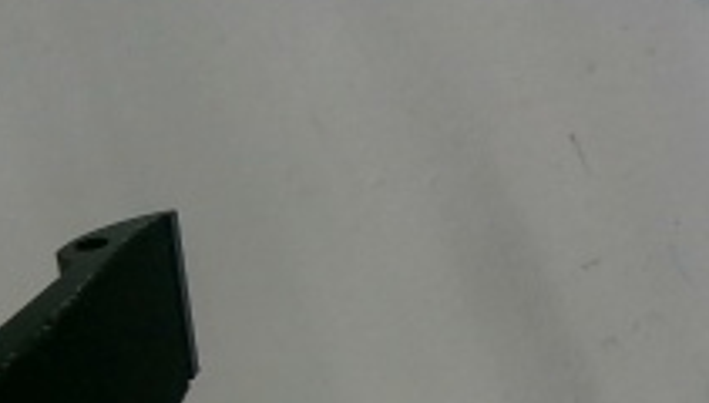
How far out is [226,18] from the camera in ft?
0.92

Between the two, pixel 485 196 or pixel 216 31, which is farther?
pixel 216 31

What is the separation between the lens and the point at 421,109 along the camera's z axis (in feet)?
0.87

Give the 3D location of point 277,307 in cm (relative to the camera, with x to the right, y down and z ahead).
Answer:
(-2.6, 3.7, 26.5)

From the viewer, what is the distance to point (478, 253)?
25.5 cm

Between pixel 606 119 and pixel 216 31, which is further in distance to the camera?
pixel 216 31

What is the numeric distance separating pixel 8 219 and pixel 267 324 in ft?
0.34

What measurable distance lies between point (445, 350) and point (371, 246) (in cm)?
4.5

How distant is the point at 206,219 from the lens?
272 mm

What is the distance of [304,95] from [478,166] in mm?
69

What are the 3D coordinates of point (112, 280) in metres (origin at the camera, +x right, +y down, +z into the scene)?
(-0.027, 0.009, 0.087)

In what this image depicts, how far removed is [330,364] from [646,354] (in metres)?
0.11

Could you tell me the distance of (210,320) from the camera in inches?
10.54

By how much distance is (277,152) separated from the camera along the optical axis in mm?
271

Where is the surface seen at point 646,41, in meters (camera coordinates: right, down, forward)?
(0.107, -0.058, 0.254)

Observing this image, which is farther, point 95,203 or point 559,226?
point 95,203

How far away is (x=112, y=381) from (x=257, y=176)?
0.616ft

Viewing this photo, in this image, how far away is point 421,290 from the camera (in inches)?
10.11

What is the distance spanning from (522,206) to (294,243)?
0.08 meters

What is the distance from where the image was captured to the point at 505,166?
257 millimetres

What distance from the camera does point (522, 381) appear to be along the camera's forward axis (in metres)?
0.25
